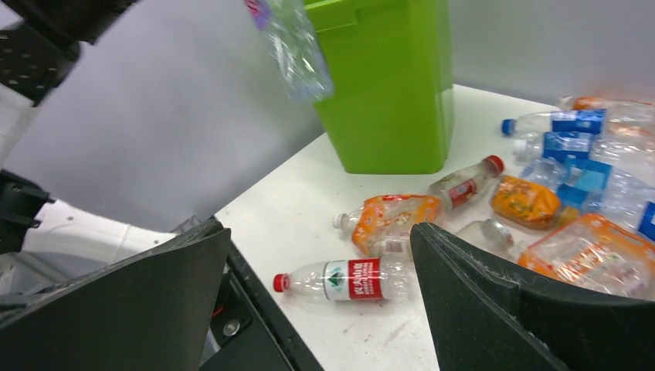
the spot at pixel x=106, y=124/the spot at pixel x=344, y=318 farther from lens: spot at pixel x=106, y=124
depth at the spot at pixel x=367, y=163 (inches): 29.0
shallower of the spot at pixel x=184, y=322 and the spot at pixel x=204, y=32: spot at pixel x=184, y=322
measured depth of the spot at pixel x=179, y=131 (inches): 30.0
